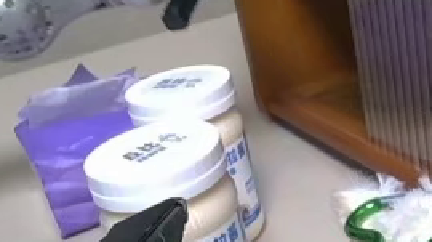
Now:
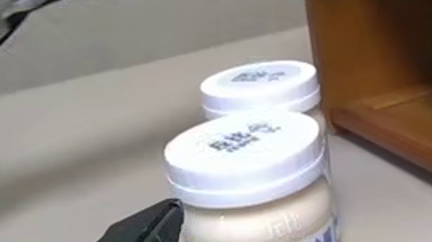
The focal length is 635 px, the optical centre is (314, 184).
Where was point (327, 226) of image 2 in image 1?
[231, 221]
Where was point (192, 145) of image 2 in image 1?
[109, 156]
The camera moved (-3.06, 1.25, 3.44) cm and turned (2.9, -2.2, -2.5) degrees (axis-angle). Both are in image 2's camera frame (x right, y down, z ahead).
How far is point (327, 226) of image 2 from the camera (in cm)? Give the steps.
In image 1: (231, 221)
Lens distortion: small
With the camera's turn undone = (231, 221) rotated by (-2.9, 2.2, 2.5) degrees = (253, 250)
Parallax in x = 253 - 327 = -74 px
Pixels from centre = 253 - 314 = -61 px
Depth = (focal length * move right - pixels from centre * move ahead) / parallax = (635 * (-3.06) - (-61) * 3.44) / (-74) = (-1943.1 - (-209.84)) / (-74) = -1733.26 / (-74) = 23.4 cm
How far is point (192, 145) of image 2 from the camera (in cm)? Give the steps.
In image 1: (109, 156)
Lens distortion: small
With the camera's turn undone = (109, 156) rotated by (-2.9, 2.2, 2.5) degrees = (137, 180)
Parallax in x = 137 - 192 = -55 px
Pixels from centre = 137 - 314 = -177 px
Depth = (focal length * move right - pixels from centre * move ahead) / parallax = (635 * (-3.06) - (-177) * 3.44) / (-55) = (-1943.1 - (-608.88)) / (-55) = -1334.22 / (-55) = 24.3 cm
